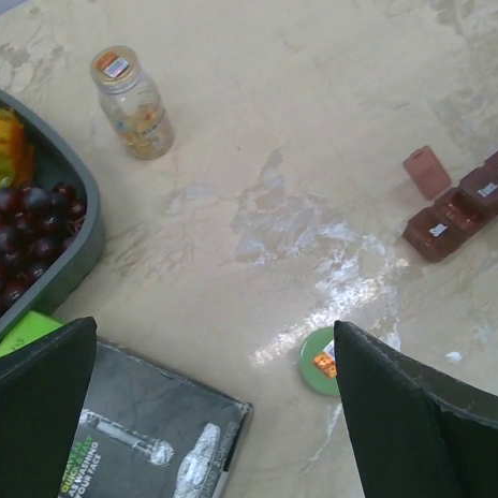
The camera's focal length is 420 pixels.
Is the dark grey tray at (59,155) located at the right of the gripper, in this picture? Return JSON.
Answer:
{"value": false}
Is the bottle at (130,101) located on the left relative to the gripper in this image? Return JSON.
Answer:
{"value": true}
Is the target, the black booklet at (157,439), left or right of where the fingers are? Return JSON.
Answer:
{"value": "left"}
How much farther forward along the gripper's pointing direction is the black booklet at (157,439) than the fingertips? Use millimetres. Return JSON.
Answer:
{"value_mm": 11}
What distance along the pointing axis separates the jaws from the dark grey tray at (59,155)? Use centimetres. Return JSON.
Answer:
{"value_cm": 22.0}
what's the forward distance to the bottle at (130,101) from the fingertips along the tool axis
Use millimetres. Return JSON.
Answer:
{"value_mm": 243}
